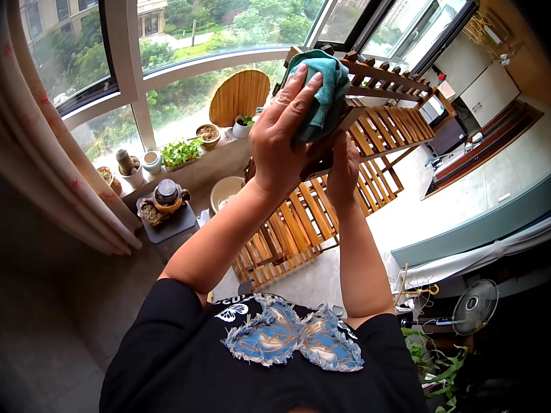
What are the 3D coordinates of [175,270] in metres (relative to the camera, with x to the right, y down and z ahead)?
(-0.157, 0.102, 0.296)

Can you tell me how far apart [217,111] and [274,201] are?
1.04 m

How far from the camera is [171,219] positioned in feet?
3.21

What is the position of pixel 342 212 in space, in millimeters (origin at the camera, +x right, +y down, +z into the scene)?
(106, 9, 322)

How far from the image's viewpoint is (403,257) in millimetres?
1884

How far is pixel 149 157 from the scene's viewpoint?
0.98 meters

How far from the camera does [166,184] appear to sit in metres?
0.83

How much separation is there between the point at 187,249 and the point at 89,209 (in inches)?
30.04

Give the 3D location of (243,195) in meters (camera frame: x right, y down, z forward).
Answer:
(-0.045, -0.015, 0.294)

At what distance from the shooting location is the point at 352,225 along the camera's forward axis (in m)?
0.32

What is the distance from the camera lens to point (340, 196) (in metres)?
0.31

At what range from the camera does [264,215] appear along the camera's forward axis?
11.47 inches

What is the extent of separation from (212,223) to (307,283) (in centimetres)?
141.5

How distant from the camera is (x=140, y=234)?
1.21 meters

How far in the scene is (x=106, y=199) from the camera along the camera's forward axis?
2.645 feet
